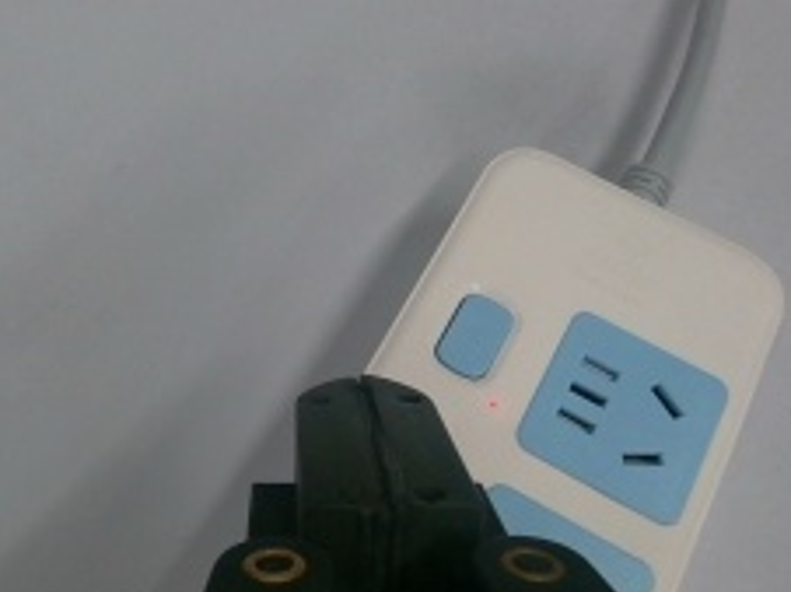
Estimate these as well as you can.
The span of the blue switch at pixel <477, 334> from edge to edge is 1 cm.
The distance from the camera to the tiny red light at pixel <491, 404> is 15 cm.
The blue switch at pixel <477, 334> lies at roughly 15 cm from the camera.
